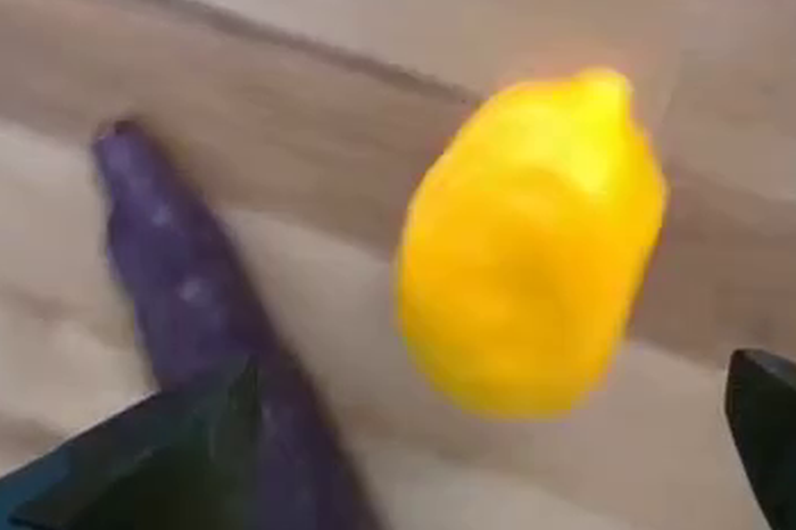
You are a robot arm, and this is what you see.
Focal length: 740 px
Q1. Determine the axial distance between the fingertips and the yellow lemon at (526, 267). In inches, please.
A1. 1.0 inches

